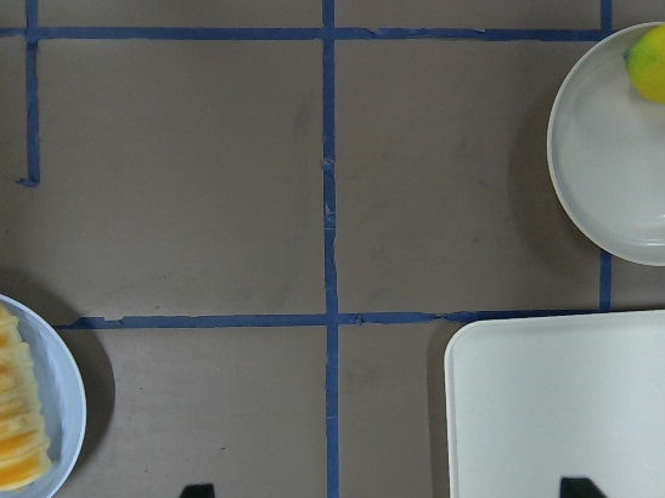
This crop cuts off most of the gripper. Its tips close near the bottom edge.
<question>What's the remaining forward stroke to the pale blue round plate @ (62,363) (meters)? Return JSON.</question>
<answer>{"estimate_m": 0.29}</answer>
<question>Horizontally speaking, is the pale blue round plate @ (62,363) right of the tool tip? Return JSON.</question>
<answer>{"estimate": false}</answer>
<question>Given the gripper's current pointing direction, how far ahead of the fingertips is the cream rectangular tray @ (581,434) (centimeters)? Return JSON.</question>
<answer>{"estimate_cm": 32}</answer>
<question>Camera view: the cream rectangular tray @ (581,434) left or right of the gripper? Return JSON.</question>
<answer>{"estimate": "right"}</answer>
